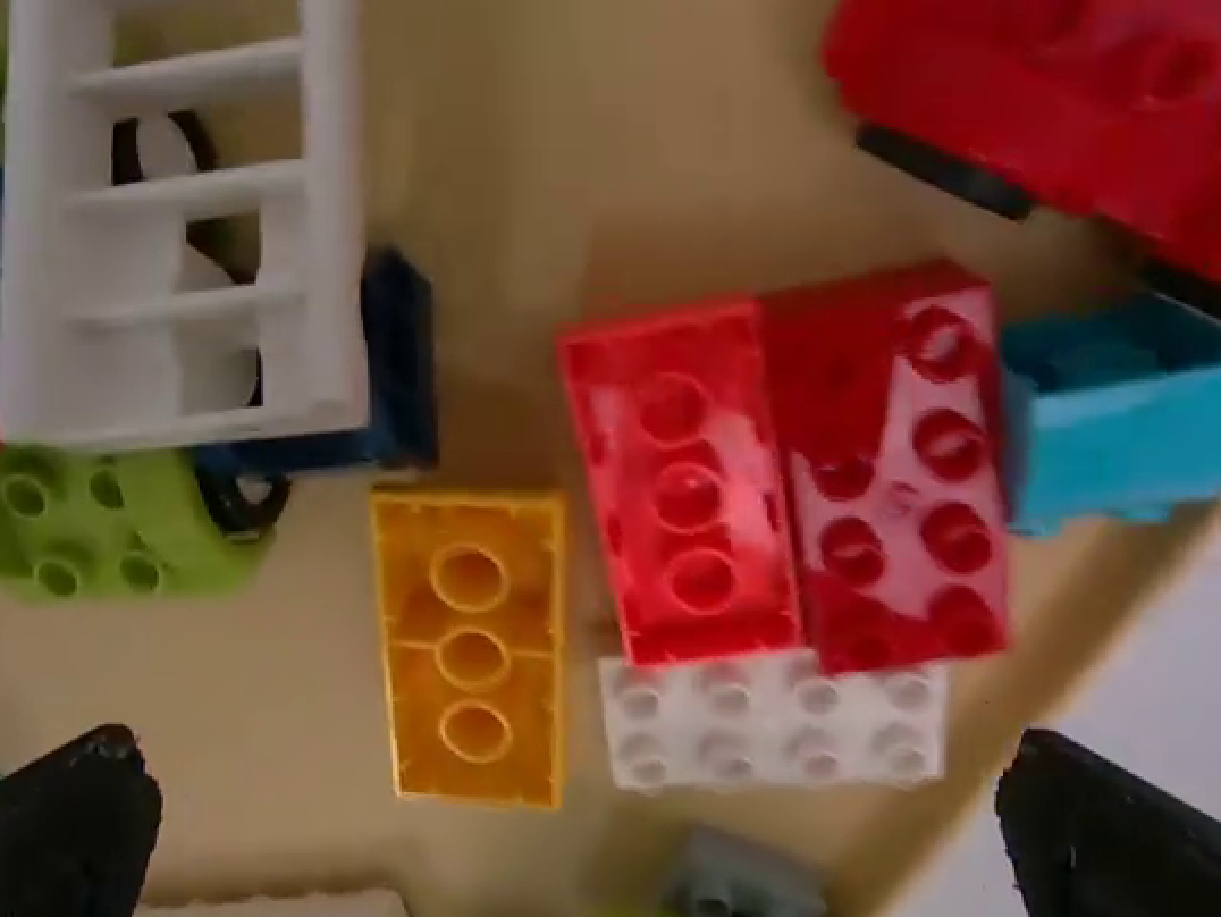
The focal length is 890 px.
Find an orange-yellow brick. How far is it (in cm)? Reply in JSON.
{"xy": [470, 652], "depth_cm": 16.1}
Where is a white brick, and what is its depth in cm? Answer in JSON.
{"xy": [772, 722], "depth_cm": 17.2}
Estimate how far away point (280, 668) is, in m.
0.192
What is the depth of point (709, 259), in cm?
14.7
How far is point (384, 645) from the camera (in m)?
0.157
